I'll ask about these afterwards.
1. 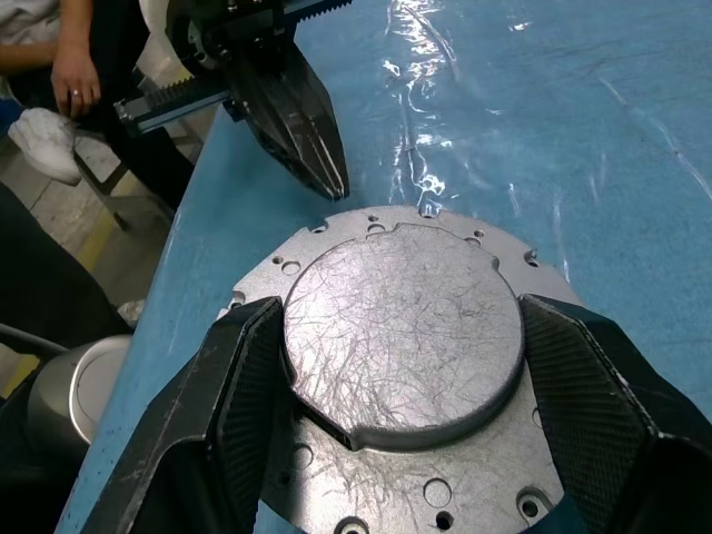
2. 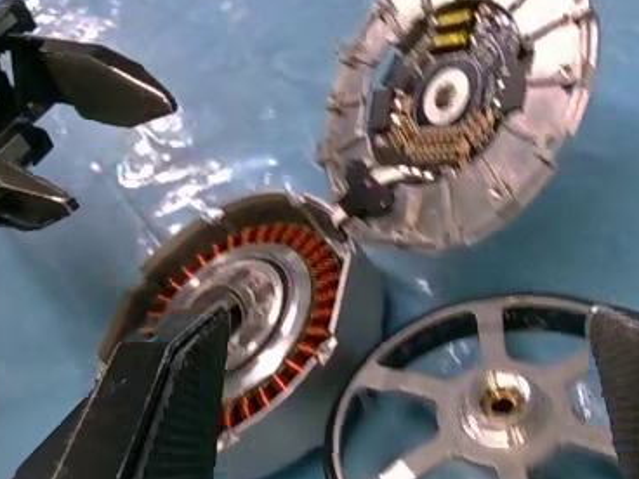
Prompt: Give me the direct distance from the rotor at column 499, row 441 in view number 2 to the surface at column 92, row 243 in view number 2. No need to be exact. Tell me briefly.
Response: Best guess: 25 cm.

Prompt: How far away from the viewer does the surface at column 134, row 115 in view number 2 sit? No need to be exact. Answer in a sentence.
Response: That's 24 cm.

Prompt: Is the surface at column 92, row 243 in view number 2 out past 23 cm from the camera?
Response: Yes.

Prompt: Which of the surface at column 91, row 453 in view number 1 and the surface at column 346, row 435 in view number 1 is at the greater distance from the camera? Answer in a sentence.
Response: It's the surface at column 91, row 453 in view number 1.

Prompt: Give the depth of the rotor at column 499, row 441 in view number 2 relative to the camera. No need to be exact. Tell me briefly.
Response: About 16 cm.

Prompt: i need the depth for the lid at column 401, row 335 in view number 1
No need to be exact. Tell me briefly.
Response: Somewhere near 9 cm.

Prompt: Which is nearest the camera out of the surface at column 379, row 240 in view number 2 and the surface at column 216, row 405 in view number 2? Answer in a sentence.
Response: That would be the surface at column 216, row 405 in view number 2.

